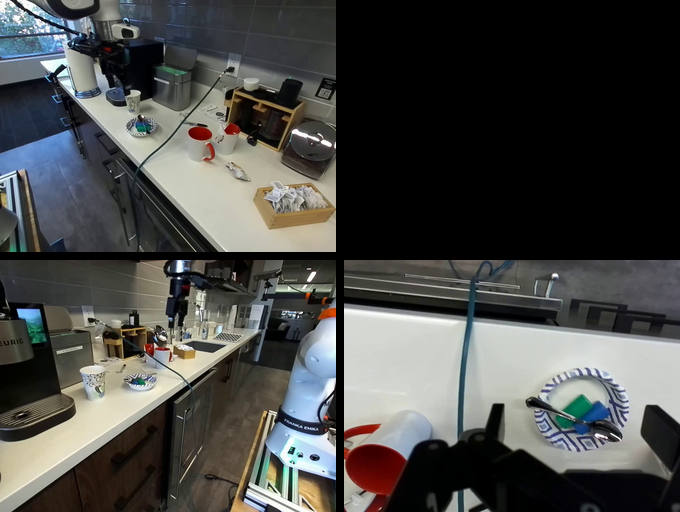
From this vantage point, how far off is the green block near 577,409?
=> ~41.6 cm.
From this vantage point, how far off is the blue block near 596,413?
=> ~41.5 cm.
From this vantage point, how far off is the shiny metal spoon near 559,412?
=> ~40.3 cm.
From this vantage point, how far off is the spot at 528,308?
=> ~43.1 cm.
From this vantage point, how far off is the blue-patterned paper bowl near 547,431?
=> ~42.3 cm.
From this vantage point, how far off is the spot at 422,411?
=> ~45.6 cm.
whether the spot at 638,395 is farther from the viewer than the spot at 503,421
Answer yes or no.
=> Yes.
